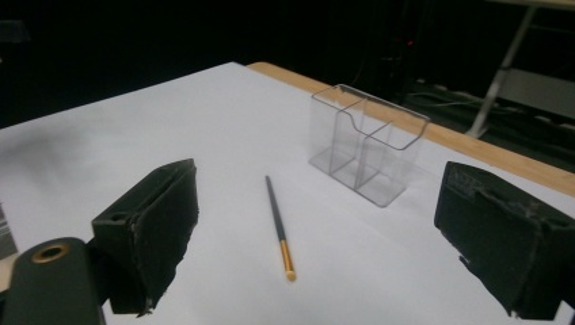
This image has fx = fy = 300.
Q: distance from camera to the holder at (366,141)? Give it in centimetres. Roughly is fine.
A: 32 cm
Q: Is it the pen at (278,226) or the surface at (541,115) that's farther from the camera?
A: the surface at (541,115)
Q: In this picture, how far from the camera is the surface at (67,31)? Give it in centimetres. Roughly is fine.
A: 85 cm
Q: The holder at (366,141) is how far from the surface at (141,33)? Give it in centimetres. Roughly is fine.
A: 99 cm
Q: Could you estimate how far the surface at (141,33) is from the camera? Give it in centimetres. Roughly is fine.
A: 100 cm
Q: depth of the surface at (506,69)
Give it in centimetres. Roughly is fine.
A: 139 cm
